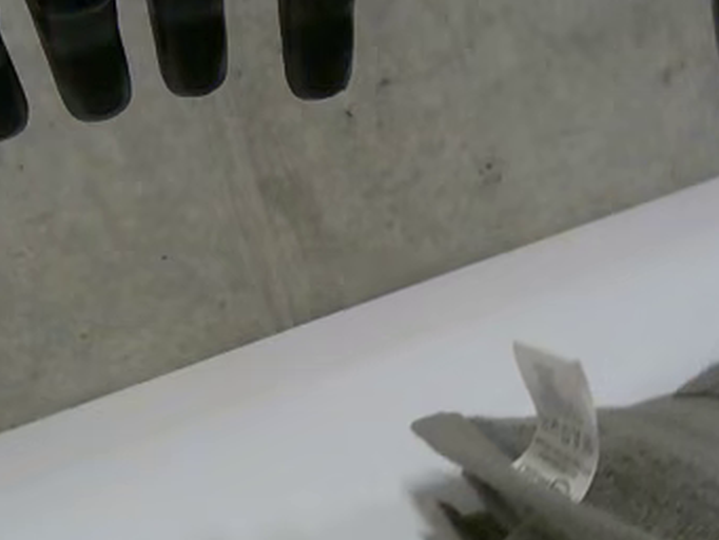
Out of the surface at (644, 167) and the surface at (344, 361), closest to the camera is the surface at (344, 361).
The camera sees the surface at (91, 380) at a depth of 0.64m.
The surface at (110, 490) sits 0.42m from the camera.
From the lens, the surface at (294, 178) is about 0.68m away.
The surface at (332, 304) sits 0.70m from the camera.
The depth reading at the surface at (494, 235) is 0.75m.
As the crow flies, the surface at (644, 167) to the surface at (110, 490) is 0.59m.
